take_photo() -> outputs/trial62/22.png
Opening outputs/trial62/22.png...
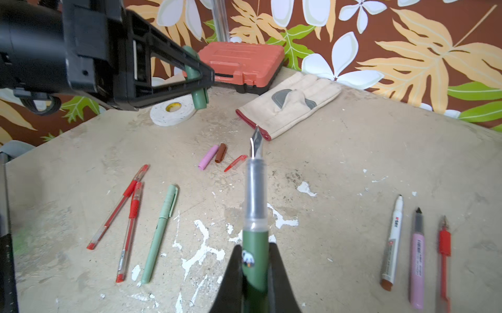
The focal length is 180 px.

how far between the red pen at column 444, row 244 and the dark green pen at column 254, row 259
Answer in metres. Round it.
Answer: 0.29
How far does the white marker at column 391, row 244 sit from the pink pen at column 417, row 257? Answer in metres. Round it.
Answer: 0.03
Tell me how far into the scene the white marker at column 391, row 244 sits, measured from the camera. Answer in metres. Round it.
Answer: 0.23
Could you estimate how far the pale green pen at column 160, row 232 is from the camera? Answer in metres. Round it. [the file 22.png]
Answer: 0.26
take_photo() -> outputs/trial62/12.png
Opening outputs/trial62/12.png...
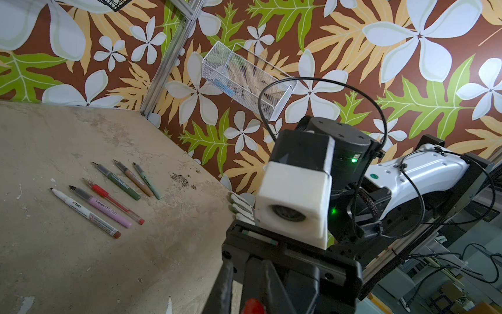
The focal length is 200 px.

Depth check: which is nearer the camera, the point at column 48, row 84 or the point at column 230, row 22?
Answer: point at column 48, row 84
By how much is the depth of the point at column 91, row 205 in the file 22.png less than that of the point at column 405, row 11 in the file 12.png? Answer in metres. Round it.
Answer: 0.26
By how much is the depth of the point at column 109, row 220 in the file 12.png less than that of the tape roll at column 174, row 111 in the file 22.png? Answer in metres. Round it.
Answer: 0.12
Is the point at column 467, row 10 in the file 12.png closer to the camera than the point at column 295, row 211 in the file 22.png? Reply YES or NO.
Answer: NO
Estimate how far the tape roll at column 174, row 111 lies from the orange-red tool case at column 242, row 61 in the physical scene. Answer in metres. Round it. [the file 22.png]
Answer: 0.22
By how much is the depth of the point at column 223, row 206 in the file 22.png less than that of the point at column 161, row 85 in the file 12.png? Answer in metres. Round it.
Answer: 0.50
